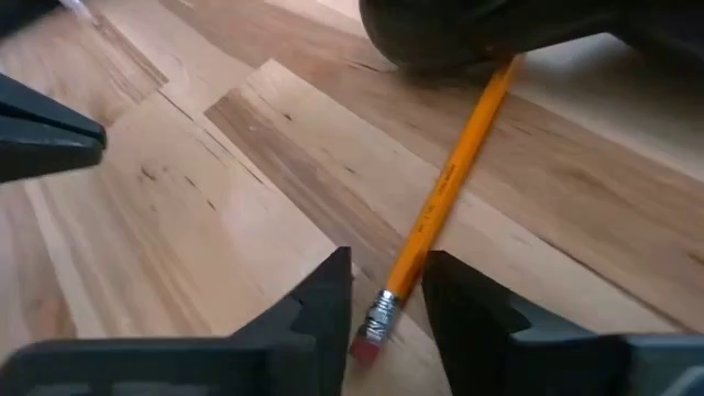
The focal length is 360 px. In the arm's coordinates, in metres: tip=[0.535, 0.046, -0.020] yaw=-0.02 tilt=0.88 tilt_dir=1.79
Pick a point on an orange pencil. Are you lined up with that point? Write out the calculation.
Orange pencil: pixel (446, 191)
Going straight down, the gripper lands at: (393, 259)
Error right in the picture ~ 0.018 m
Error up in the picture ~ 0.011 m
Picture right, in the arm's axes = (cos(yaw), sin(yaw)) = (cos(-0.02), sin(-0.02)) = (1.000, -0.020)
Picture up, in the arm's axes = (-sin(yaw), cos(yaw)) = (0.020, 1.000)
Move = error right * picture right + error up * picture up = 0.018 * (1.000, -0.020) + 0.011 * (0.020, 1.000) = (0.018, 0.011) m
Target = tip + move = (0.535, 0.046) + (0.018, 0.011) = (0.553, 0.057) m
Distance to move = sqrt(0.018**2 + 0.011**2) = 0.021 m
Lined up (within 0.02 m)? 0.021 >= 0.02, so no
